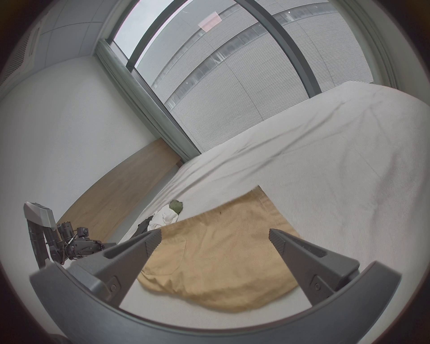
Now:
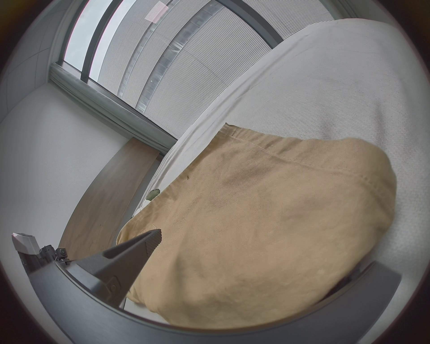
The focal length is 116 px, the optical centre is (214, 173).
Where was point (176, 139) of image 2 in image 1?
[199, 151]
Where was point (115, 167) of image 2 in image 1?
[137, 161]
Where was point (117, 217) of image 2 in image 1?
[128, 207]
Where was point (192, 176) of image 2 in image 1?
[224, 214]
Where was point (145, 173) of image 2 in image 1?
[163, 174]
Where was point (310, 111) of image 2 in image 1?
[307, 213]
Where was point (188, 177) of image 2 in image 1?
[221, 213]
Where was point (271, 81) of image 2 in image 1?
[298, 162]
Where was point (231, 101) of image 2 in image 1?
[263, 155]
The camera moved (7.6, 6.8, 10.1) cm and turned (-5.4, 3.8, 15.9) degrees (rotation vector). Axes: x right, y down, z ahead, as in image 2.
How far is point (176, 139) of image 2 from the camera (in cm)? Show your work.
Same point in image 1: (199, 151)
Lens distortion: small
Without the rotation = (199, 151) rotated by (5.4, -3.8, -15.9) degrees = (184, 145)
Parallax in x = 184 - 176 = 8 px, too small to triangulate
Depth ~ 122.0 cm
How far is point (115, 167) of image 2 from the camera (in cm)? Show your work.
Same point in image 1: (137, 161)
Lens distortion: too large to triangulate
Depth ~ 88.9 cm
